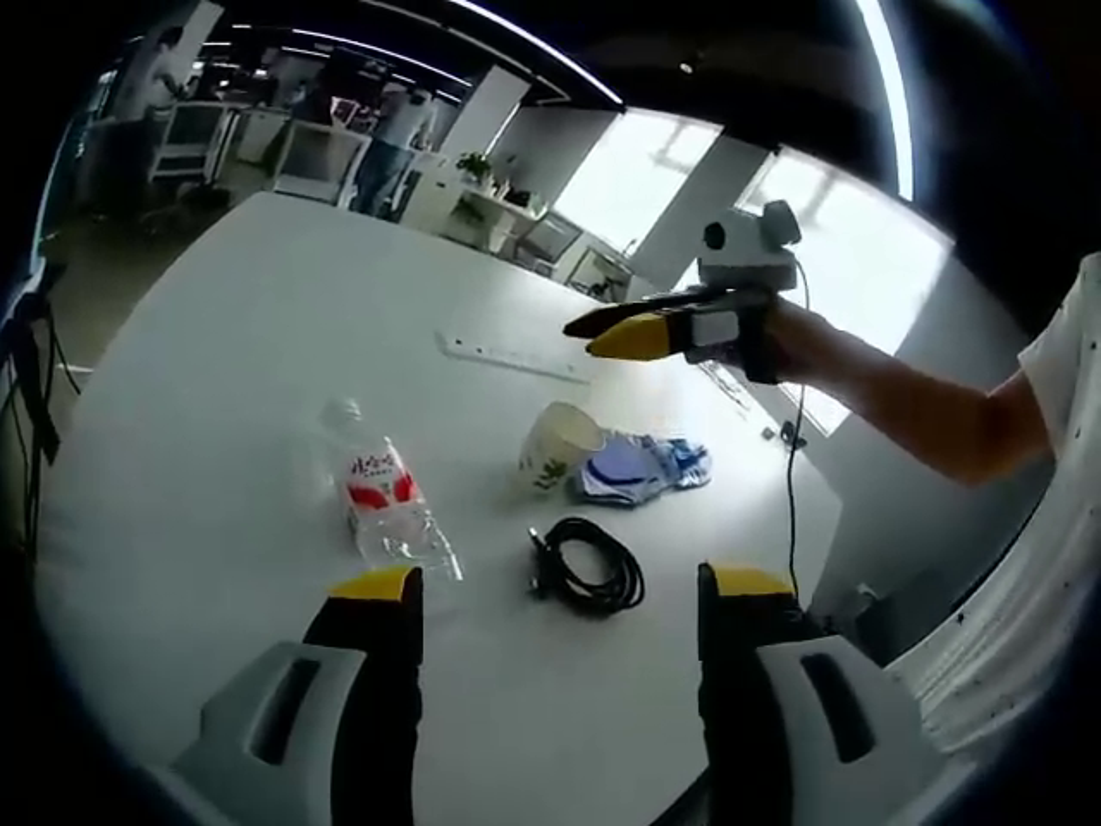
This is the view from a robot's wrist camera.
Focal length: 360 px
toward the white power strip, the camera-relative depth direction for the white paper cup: farther
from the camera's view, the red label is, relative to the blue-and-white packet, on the left.
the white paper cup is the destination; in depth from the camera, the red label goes farther
